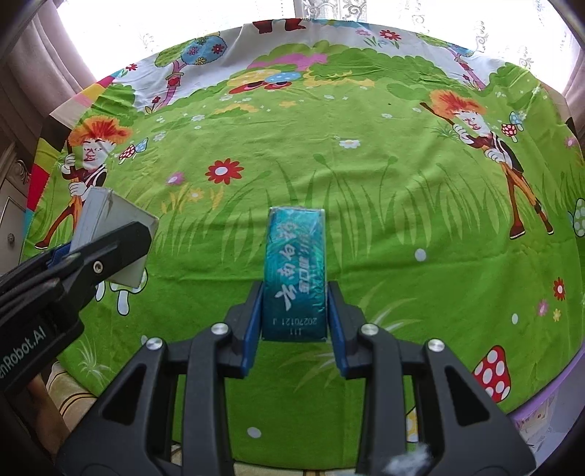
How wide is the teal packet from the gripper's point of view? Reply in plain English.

The teal packet: about 3.0 cm.

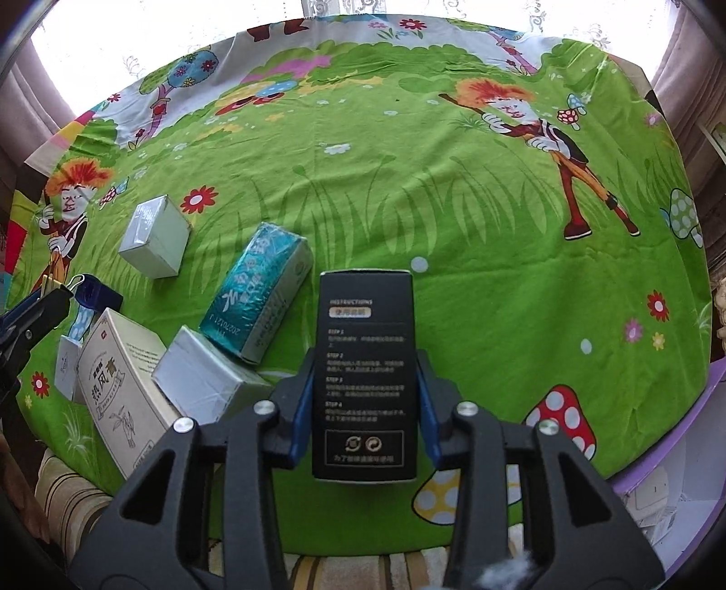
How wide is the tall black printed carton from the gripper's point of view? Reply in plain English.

The tall black printed carton: about 3.7 cm.

